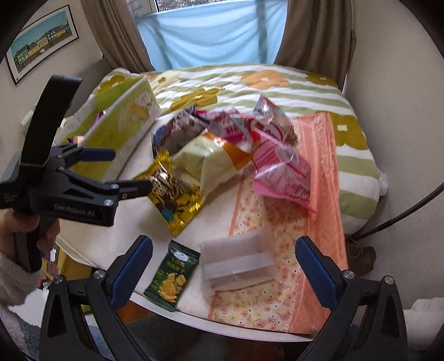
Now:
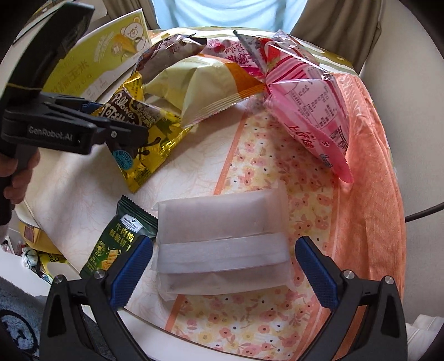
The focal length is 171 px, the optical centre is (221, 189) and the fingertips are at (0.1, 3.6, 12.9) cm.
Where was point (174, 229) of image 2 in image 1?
[210, 256]
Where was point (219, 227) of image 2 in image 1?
[235, 252]
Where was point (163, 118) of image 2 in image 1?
[191, 189]
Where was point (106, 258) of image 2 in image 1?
[166, 279]
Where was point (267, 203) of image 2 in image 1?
[259, 237]
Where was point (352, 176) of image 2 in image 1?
[314, 210]
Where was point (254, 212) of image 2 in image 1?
[253, 242]
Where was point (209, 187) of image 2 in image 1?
[225, 230]
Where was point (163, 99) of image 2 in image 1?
[185, 170]
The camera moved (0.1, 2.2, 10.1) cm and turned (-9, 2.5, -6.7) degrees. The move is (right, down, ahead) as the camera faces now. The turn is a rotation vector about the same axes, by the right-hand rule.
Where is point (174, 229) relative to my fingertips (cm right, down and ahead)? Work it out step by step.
Match in image 1: (210, 256)
Lens distortion: small
With the camera's turn undone = (210, 256) rotated by (9, -2.5, 6.7) degrees = (197, 225)
Parallax in x = 197 - 174 = 23 px
Pixels from centre = 197 - 221 = -24 px
Depth = (focal length * move right - pixels from centre * move ahead) / parallax = (171 * 0.1 - (-24) * 10.1) / 23 = (17.1 - (-242.4)) / 23 = 259.5 / 23 = 11.3 cm
Right of the camera: about -3.3 cm
Down from the camera: about 2.8 cm
Offset = (right, down, depth) - fingertips = (-3.3, 2.8, 11.3) - (0.1, 3.6, 12.9) = (-3.4, -0.8, -1.6) cm
Between the fingers? maybe
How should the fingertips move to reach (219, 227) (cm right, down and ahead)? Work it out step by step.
Match in image 1: (235, 252)
Lens distortion: small
With the camera's turn undone = (235, 252) rotated by (9, -2.5, 6.7) degrees = (221, 224)
Parallax in y = 224 - 227 = -3 px, too small to triangulate
Depth: about 10.8 cm
Right of the camera = (x - centre x) * depth / focal length = (219 - 221) * 10.8 / 171 = -0.1 cm
Down from the camera = (y - centre y) * depth / focal length = (227 - 189) * 10.8 / 171 = 2.4 cm
Offset = (right, down, depth) - fingertips = (-0.1, 2.4, 10.8) - (0.1, 3.6, 12.9) = (-0.2, -1.2, -2.1) cm
Between the fingers? maybe
